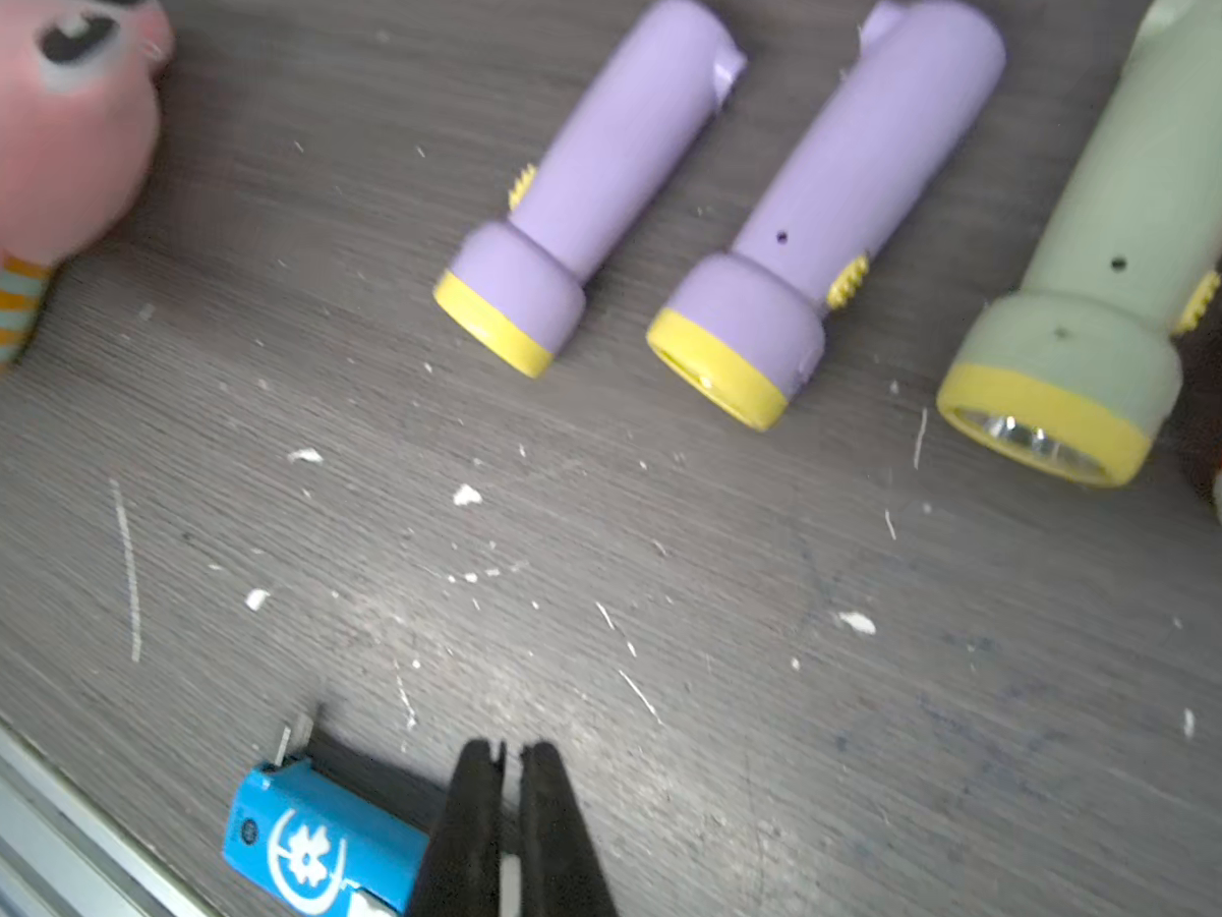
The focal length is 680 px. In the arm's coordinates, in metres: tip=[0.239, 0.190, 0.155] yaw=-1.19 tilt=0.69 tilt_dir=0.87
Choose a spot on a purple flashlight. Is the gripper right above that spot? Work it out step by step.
Purple flashlight: pixel (739, 329)
Where the gripper would land: (527, 773)
Error right in the picture ≈ 0.023 m
Error up in the picture ≈ 0.077 m
Picture right, in the arm's axes = (cos(yaw), sin(yaw)) = (cos(-1.19), sin(-1.19)) = (0.372, -0.928)
Picture up, in the arm's axes = (-sin(yaw), cos(yaw)) = (0.928, 0.372)
Move = error right × picture right + error up × picture up = 0.023 × (0.372, -0.928) + 0.077 × (0.928, 0.372) = (0.080, 0.007) m
New position = tip + move = (0.239, 0.190) + (0.080, 0.007) = (0.319, 0.197) m
Distance to move = √(0.080² + 0.007²) = 0.080 m
Lined up (within 0.02 m)? 0.080 ≥ 0.02, so no
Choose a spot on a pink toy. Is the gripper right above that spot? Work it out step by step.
Pink toy: pixel (13, 129)
Where the gripper would land: (527, 773)
Error right in the picture ≈ -0.235 m
Error up in the picture ≈ 0.160 m
Picture right, in the arm's axes = (cos(yaw), sin(yaw)) = (cos(-1.19), sin(-1.19)) = (0.372, -0.928)
Picture up, in the arm's axes = (-sin(yaw), cos(yaw)) = (0.928, 0.372)
Move = error right × picture right + error up × picture up = -0.235 × (0.372, -0.928) + 0.160 × (0.928, 0.372) = (0.061, 0.278) m
New position = tip + move = (0.239, 0.190) + (0.061, 0.278) = (0.300, 0.468) m
Distance to move = √(0.061² + 0.278²) = 0.285 m
Lined up (within 0.02 m)? 0.285 ≥ 0.02, so no
